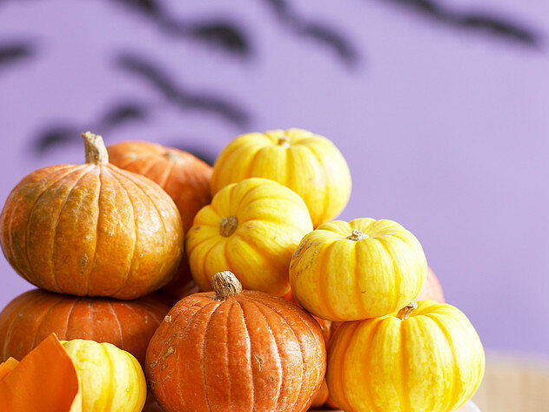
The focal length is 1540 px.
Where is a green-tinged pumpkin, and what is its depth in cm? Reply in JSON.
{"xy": [90, 229], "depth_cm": 100.2}
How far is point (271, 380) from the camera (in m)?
0.94
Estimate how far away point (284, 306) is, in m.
0.98
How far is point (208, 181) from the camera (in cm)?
113.1
